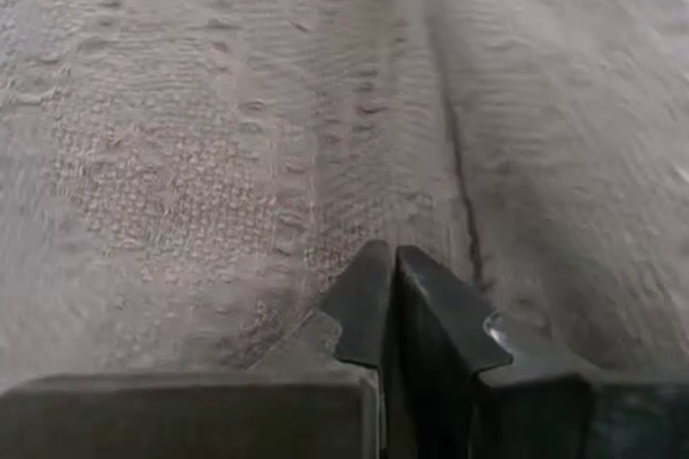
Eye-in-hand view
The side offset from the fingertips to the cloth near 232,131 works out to 3.6 centimeters to the left.
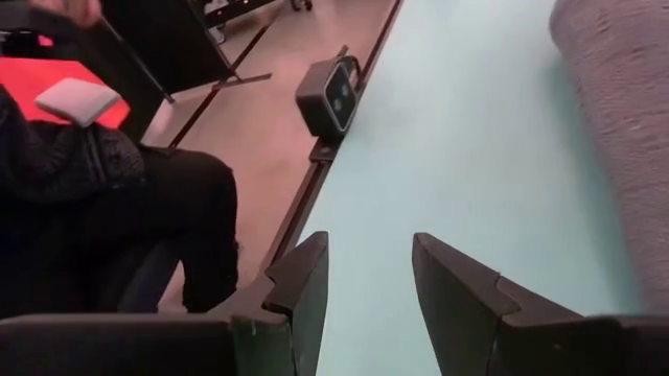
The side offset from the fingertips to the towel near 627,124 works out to 14.2 centimeters to the right.
